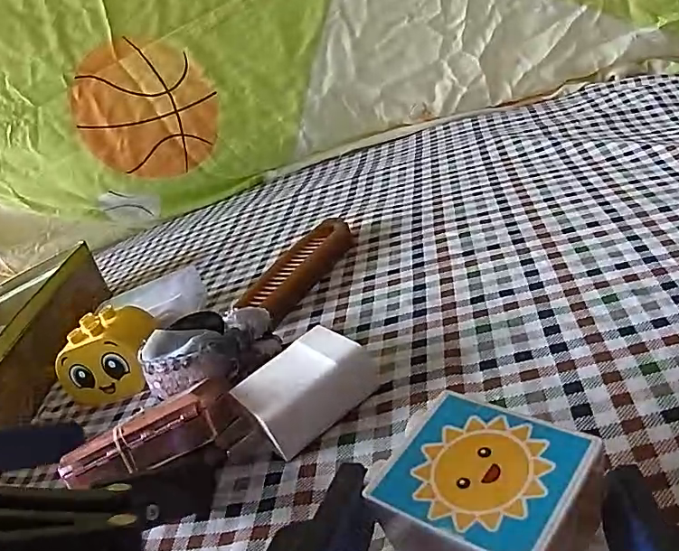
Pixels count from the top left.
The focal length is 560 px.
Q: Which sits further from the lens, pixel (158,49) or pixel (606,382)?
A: pixel (158,49)
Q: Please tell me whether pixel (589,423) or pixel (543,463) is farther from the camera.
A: pixel (589,423)
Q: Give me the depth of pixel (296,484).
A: 181 millimetres
